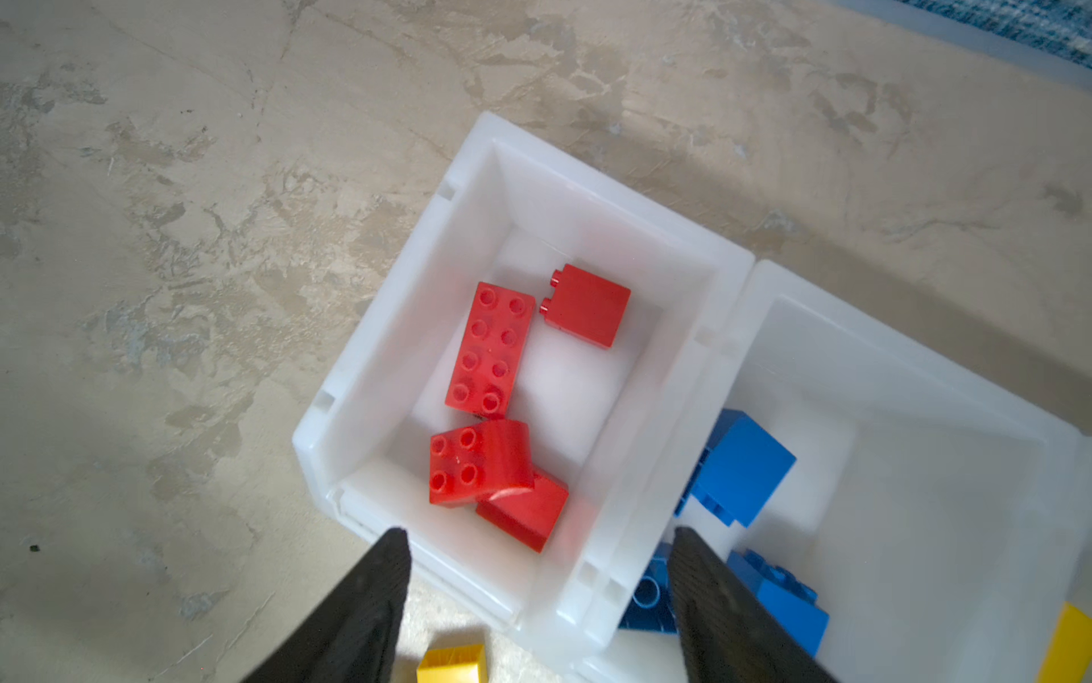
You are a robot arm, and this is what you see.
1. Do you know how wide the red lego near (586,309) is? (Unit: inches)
1.5in wide.
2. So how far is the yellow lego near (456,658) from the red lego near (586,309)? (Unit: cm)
Estimated: 17.9cm.
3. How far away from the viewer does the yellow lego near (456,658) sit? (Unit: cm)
Looks like 19.5cm.
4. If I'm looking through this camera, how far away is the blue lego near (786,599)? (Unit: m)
It's about 0.169m away.
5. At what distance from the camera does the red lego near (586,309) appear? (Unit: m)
Maybe 0.206m.
